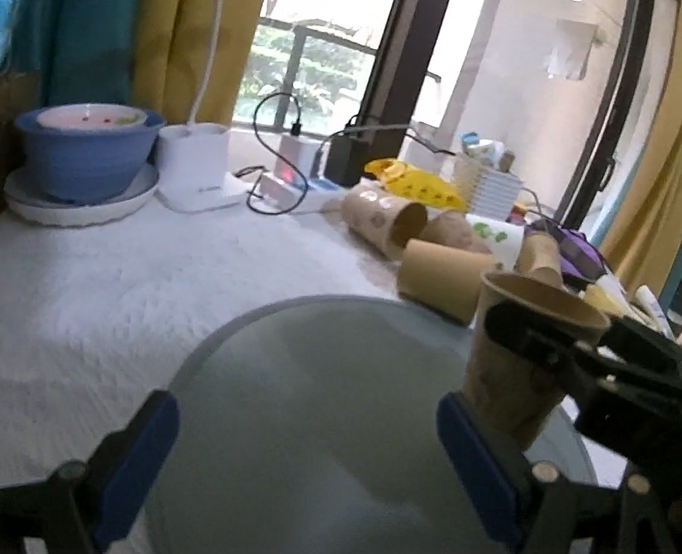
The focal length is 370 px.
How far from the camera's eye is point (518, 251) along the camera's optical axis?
17.16 inches

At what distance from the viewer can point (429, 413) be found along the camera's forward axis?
22.3cm

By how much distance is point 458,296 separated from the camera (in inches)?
12.11

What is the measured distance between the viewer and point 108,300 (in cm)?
21.4

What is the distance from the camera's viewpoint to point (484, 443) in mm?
85

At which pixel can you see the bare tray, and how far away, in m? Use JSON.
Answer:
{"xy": [308, 391], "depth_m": 0.209}

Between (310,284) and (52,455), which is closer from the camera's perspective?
(52,455)

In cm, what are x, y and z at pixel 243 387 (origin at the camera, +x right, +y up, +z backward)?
(-5.5, -6.2, -19.5)

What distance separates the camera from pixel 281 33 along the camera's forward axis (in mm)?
1634

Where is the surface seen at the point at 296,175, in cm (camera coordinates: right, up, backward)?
(-5.2, 12.4, -43.3)

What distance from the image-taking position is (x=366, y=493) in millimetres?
162

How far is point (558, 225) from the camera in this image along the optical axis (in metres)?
0.651

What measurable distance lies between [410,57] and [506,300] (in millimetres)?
531

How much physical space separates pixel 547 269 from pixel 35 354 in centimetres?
51.6

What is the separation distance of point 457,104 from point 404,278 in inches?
86.66

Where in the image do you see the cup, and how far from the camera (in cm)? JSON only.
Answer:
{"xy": [507, 386], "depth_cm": 15.8}

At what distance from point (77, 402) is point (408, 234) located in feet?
1.167

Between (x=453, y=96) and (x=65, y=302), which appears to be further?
(x=453, y=96)

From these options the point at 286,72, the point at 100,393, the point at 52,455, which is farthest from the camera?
the point at 286,72
